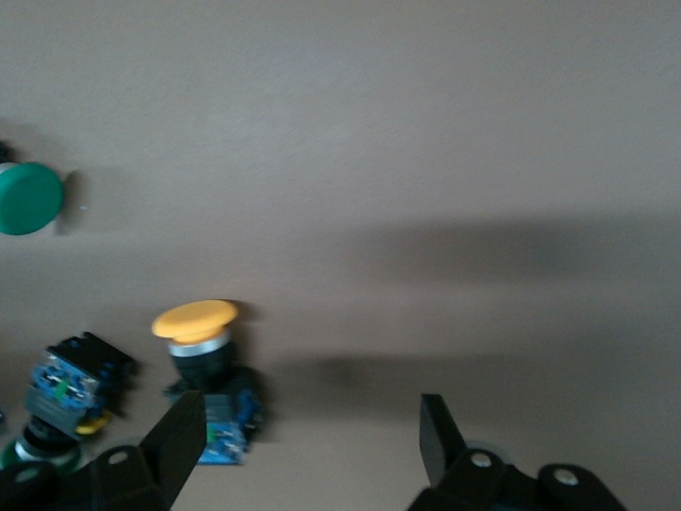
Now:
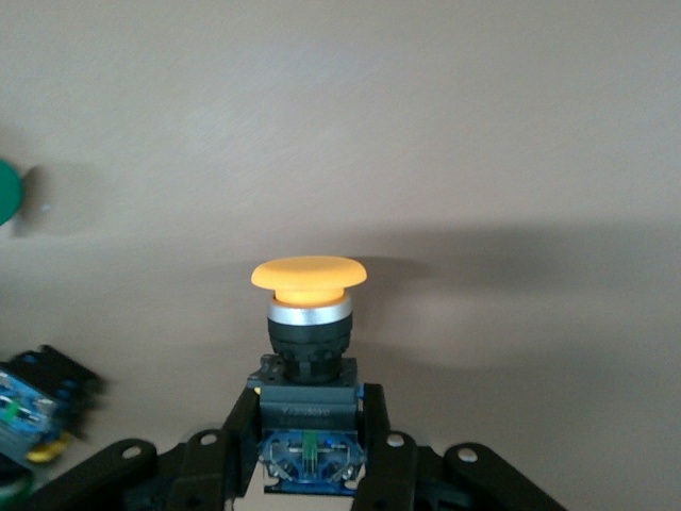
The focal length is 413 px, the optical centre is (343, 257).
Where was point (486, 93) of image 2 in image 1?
[482, 89]
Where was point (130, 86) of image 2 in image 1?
[155, 95]
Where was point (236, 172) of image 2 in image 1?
[252, 171]
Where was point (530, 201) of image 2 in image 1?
[526, 189]
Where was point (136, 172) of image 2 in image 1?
[162, 174]
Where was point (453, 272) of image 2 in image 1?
[455, 257]
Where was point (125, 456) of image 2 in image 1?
on the gripper
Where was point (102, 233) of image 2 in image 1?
[134, 230]
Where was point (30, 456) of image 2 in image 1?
[78, 429]
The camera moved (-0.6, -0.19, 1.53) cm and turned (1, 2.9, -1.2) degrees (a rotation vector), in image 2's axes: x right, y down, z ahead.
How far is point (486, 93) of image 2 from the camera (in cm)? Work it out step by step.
Same point in image 1: (482, 89)
Lens distortion: small
Corrected for the turn = (482, 89) rotated by (-1, -2.9, 1.2) degrees = (462, 103)
Shift in x = 462 - 486 = -24 px
Pixels from centre = 462 - 343 = 119 px
Depth = (focal length · move right - pixels from centre · move ahead) / shift = (413 · (-0.6) - 119 · 1.53) / (-24) = (-247.8 - 182.07) / (-24) = -429.87 / (-24) = 17.9 cm
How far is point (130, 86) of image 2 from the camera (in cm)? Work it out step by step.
Same point in image 1: (155, 95)
Lens distortion: small
Corrected for the turn = (155, 95) rotated by (-1, -2.9, 1.2) degrees = (134, 95)
Shift in y = 95 - 86 = 9 px, too small to triangulate
Estimated depth ≈ 18.6 cm
